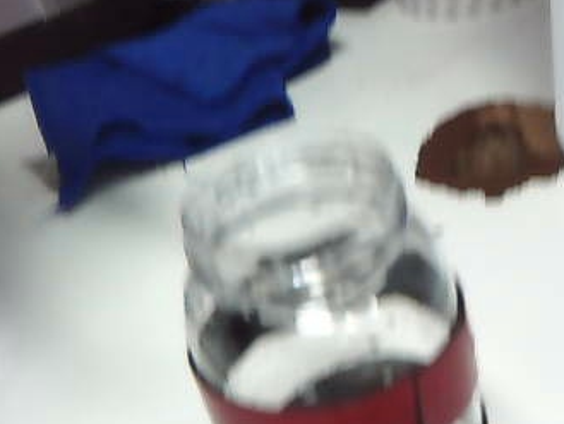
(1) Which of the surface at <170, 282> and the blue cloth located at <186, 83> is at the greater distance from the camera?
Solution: blue cloth located at <186, 83>
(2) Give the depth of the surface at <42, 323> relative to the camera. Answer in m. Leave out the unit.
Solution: 0.371
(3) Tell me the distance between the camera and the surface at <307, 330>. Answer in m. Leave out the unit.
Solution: 0.135
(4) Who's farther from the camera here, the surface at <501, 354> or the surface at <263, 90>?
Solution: surface at <263, 90>
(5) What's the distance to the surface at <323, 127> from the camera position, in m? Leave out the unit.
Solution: 0.461
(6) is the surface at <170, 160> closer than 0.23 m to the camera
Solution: nope
